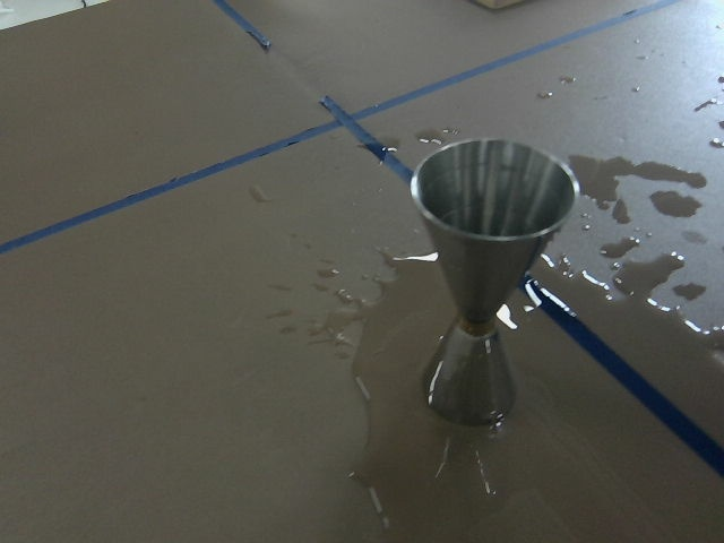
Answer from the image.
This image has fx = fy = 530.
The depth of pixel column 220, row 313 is 28.3 cm.
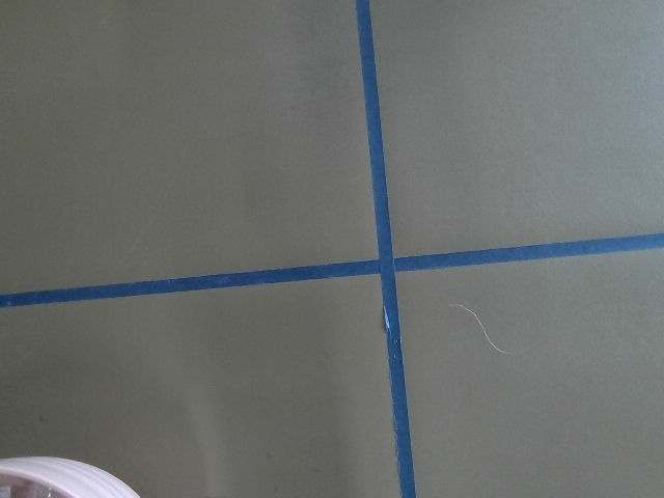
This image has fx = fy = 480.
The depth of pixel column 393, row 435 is 33.6 cm.
